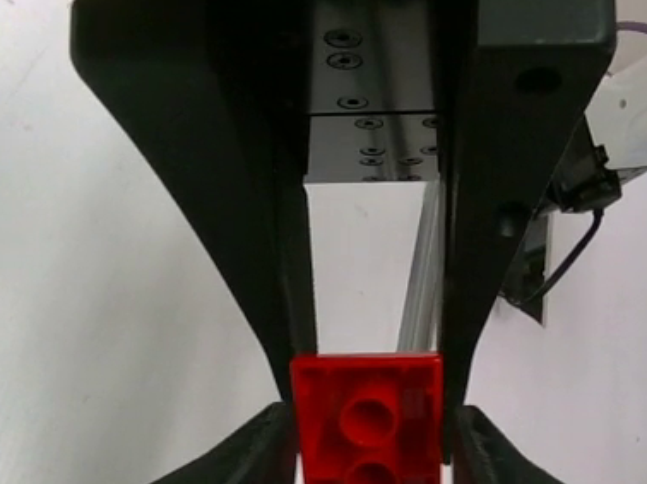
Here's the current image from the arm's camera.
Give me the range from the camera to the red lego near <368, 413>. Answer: 0.150 m.
